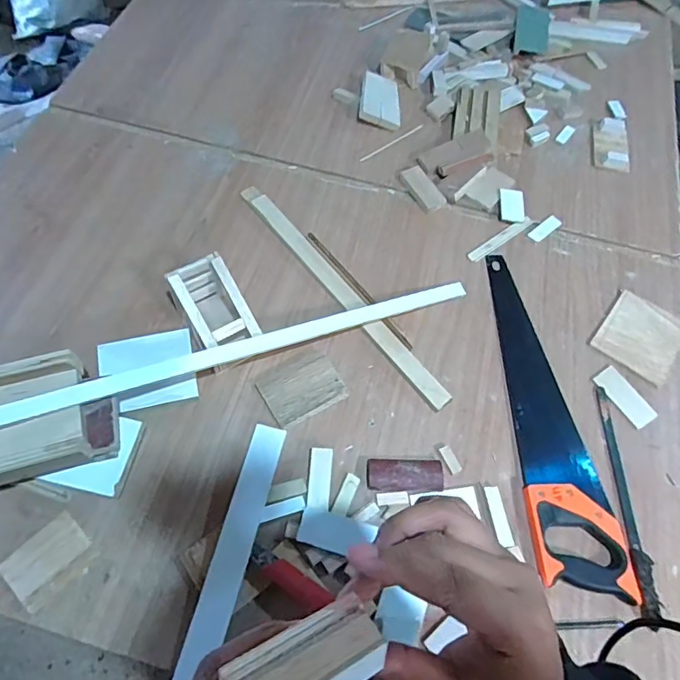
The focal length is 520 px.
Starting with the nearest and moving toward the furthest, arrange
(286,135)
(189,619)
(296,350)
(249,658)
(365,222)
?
1. (249,658)
2. (189,619)
3. (296,350)
4. (365,222)
5. (286,135)

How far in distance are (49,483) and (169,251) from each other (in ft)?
1.288

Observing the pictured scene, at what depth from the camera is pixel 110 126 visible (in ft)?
3.255

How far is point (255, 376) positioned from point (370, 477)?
0.730 ft

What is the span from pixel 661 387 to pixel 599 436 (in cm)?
14.0

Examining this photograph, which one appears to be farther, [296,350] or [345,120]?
[345,120]

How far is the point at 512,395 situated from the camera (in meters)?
0.769

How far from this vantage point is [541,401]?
76.1cm

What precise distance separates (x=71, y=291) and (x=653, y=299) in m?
0.932

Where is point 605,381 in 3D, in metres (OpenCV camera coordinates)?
(0.401, 0.062, 0.787)

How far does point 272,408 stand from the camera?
0.725 m

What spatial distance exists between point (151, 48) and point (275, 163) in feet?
1.410

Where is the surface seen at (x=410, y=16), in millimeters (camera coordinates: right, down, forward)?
(164, -758, 1224)

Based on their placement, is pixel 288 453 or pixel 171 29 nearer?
pixel 288 453

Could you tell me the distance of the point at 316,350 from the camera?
78.2 cm

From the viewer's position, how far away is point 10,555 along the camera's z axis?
0.632 m

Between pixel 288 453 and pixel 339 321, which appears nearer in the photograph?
pixel 288 453

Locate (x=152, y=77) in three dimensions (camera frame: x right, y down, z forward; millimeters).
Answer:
(-386, -540, 1074)

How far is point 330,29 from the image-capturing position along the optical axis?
119.1 centimetres

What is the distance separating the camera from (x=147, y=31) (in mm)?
1144

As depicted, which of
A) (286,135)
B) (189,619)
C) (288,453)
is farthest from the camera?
(286,135)

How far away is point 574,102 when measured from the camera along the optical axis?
1103 mm

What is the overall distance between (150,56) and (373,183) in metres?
0.573
